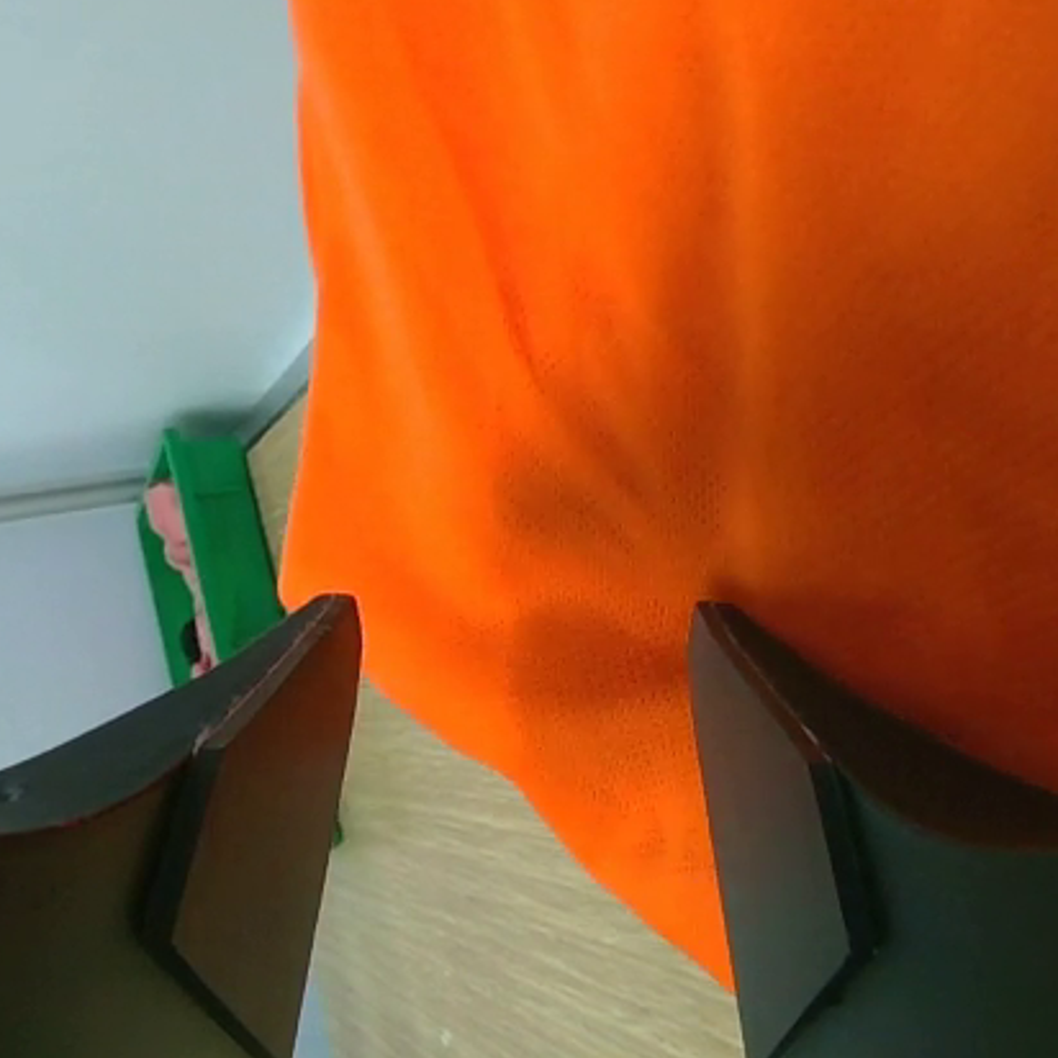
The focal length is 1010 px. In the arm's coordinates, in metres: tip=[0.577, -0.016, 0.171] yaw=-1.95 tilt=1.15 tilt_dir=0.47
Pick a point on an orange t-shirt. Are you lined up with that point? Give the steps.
Orange t-shirt: pixel (838, 255)
Going straight down, the gripper lands at: (575, 602)
Offset right in the image ≈ 0.041 m
Offset up in the image ≈ 0.052 m
Image right, in the arm's axes = (cos(yaw), sin(yaw)) = (cos(-1.95), sin(-1.95)) = (-0.370, -0.929)
Image up, in the arm's axes = (-sin(yaw), cos(yaw)) = (0.929, -0.370)
Move = offset right × image right + offset up × image up = 0.041 × (-0.370, -0.929) + 0.052 × (0.929, -0.370) = (0.033, -0.057) m
Target = tip + move = (0.577, -0.016) + (0.033, -0.057) = (0.610, -0.073) m
Length of the move = √(0.033² + (-0.057)²) = 0.066 m
Lined up (within 0.02 m)? 0.066 ≥ 0.02, so no
